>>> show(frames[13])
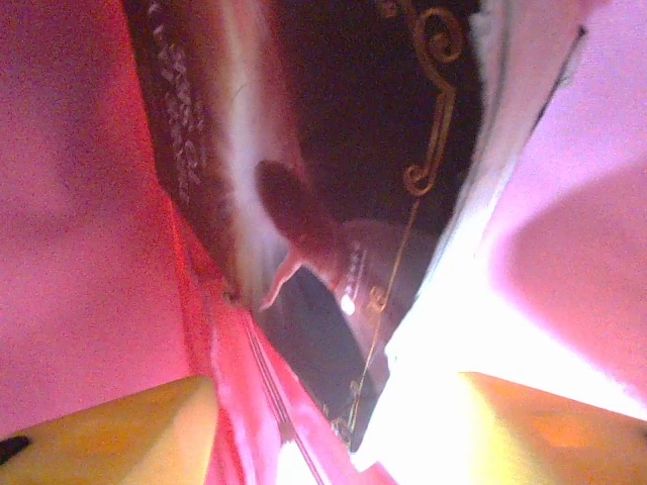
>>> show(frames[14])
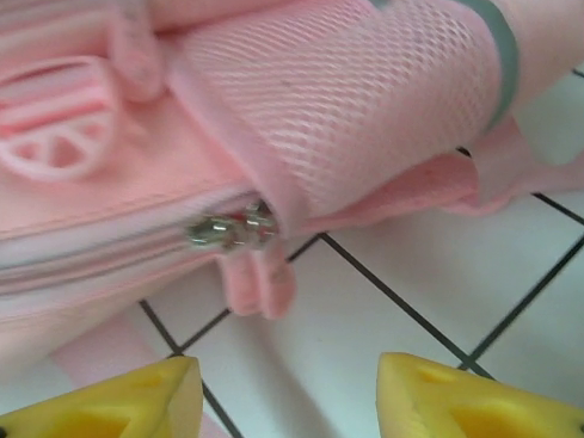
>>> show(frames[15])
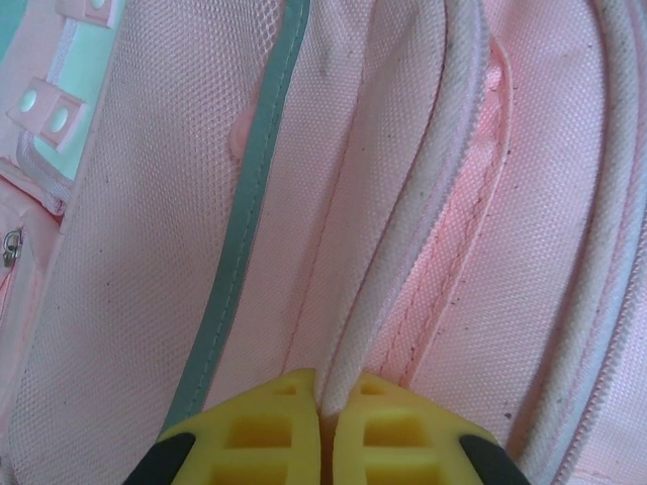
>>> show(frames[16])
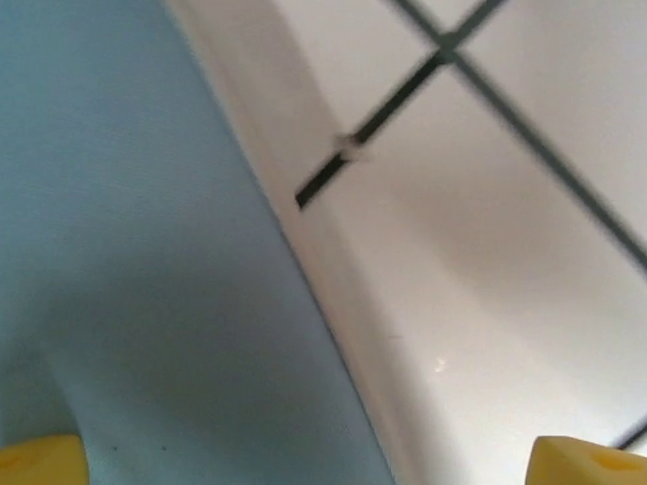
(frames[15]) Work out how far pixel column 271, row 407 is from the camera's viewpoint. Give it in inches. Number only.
2.9

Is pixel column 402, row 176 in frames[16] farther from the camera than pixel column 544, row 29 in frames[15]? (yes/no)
Yes

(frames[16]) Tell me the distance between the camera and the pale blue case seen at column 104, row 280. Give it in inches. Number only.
3.6

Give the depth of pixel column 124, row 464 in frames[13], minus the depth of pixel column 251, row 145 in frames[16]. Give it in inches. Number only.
-2.0

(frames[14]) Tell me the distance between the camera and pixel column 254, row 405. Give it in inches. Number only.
8.7

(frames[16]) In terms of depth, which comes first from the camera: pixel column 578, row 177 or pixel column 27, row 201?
pixel column 27, row 201

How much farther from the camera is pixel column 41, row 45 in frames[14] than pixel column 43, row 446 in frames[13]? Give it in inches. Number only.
2.4

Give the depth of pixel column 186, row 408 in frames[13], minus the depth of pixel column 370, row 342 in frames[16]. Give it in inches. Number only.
-1.9

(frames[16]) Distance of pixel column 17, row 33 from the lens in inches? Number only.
3.4

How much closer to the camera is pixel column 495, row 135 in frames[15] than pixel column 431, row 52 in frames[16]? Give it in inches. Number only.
0.9

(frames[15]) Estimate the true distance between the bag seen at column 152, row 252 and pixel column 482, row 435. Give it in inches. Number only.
3.9

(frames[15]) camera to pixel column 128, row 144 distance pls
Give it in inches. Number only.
4.9

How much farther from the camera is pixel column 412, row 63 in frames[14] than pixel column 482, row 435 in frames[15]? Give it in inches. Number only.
2.8

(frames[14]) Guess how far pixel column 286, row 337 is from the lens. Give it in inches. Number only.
9.3

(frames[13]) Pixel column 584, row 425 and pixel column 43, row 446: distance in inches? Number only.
3.5

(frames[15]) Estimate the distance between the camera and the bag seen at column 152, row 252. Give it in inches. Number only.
4.7

